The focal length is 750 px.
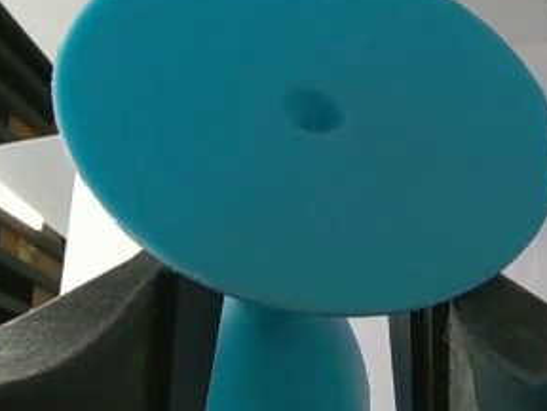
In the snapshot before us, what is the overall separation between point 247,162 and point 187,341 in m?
0.030

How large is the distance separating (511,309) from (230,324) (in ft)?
0.232

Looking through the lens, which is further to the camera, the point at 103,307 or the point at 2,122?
the point at 2,122

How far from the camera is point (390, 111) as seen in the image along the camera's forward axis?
105mm

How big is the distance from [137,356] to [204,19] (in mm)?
50

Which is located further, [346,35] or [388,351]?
[388,351]

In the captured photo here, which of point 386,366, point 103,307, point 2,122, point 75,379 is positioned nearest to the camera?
point 75,379

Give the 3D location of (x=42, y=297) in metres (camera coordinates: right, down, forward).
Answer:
(-0.885, 0.348, 3.033)

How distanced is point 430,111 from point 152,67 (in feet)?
0.130

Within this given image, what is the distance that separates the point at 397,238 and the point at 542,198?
2.3cm

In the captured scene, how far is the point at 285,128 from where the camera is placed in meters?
0.102

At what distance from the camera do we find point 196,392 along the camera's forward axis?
119 mm

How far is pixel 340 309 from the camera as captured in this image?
0.089m

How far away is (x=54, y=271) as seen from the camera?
10.202 ft

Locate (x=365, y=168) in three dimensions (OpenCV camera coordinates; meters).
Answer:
(0.012, -0.005, 0.100)

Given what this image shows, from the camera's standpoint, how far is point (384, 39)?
0.371 feet

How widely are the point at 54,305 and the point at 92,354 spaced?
20 millimetres

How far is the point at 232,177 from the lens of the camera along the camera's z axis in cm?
9.6

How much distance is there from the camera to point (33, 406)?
0.186 feet

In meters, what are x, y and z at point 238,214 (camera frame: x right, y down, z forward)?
(-0.004, 0.001, 0.094)

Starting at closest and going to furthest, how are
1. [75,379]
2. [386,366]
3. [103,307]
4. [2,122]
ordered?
[75,379] → [103,307] → [386,366] → [2,122]

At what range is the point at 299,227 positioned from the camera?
9.4cm

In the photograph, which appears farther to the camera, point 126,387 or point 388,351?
point 388,351
